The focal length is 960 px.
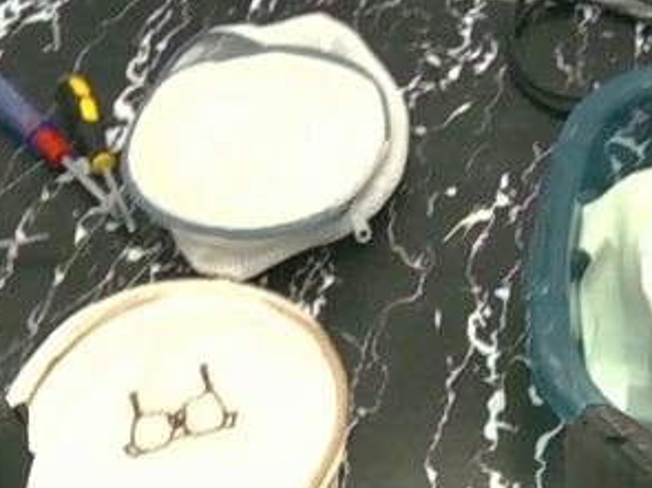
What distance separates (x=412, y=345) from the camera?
50.8 cm

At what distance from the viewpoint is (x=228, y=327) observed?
0.489 metres

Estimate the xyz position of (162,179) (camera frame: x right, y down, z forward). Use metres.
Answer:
(-0.093, -0.036, 0.552)

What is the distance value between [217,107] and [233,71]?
0.092 feet

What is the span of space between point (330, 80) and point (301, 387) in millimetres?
211

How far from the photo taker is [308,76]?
596 mm

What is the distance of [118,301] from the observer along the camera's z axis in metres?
0.509

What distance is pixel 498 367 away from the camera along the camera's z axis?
19.43 inches

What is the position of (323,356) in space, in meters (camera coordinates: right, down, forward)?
(-0.001, 0.056, 0.469)

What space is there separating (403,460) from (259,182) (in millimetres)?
179

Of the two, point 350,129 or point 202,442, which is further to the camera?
point 350,129

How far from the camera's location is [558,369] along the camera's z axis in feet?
1.280

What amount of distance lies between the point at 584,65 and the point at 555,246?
24.7 cm

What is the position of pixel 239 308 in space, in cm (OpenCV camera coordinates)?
(-4.4, 3.4, 49.6)

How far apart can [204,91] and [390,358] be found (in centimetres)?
21.3

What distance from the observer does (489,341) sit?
0.504 m

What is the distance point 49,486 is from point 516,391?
233 mm

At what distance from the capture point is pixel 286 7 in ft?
2.361

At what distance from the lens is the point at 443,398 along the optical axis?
48.4 cm
